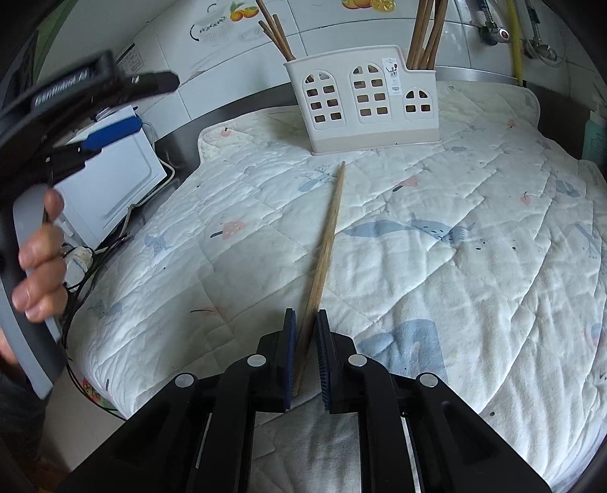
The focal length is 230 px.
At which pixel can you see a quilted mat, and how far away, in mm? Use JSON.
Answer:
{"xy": [436, 264], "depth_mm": 130}

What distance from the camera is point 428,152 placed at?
0.790 ft

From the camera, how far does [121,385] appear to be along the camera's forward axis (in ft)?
0.40

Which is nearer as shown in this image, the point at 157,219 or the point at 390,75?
the point at 390,75

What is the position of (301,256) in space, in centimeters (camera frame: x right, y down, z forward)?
(-0.1, -0.1, 17.1)

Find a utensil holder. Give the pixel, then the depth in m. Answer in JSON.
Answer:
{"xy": [364, 102], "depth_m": 0.241}

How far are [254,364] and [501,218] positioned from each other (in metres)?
0.20

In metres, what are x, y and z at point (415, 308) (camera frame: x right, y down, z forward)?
(0.062, 0.028, 0.115)

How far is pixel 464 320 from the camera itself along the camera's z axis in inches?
3.92

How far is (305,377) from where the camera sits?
0.11 m

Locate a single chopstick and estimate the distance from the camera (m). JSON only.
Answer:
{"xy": [329, 235], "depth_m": 0.172}

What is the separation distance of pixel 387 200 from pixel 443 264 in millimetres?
84

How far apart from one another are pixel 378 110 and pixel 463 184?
0.15 metres

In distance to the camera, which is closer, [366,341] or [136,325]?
[366,341]

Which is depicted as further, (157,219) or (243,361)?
(157,219)

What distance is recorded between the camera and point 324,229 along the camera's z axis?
7.24 inches

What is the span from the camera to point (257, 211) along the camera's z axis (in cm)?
23.6

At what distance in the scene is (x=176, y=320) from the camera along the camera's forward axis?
158 mm

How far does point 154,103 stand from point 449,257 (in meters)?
0.73

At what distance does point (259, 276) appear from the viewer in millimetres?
168
